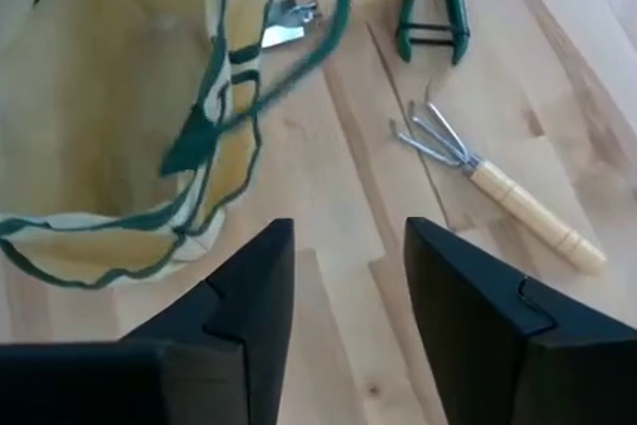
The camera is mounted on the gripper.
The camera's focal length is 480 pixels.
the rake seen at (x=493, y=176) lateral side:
right
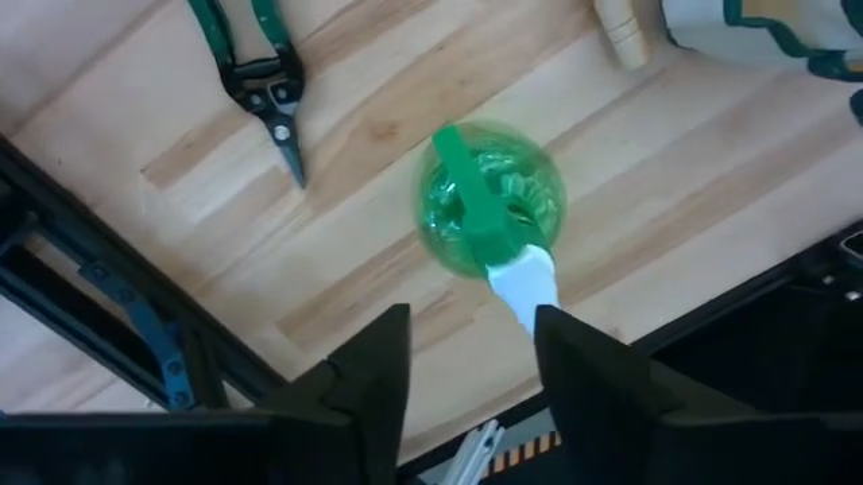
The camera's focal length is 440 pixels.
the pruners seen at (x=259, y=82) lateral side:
left
